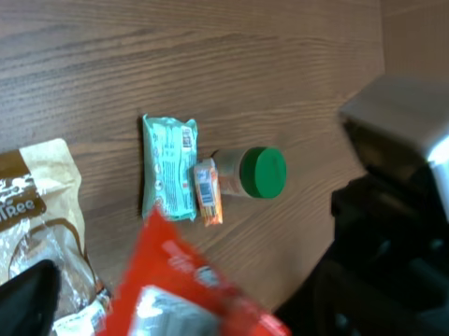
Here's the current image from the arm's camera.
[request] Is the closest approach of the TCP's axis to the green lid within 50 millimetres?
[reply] nope
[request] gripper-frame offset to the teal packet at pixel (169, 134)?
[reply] 15 millimetres left / 52 millimetres down / 275 millimetres forward
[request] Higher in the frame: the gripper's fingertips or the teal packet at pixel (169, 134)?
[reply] the teal packet at pixel (169, 134)
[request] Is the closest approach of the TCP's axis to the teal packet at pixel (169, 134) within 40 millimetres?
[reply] nope
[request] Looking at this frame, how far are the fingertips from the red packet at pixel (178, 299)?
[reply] 18 millimetres
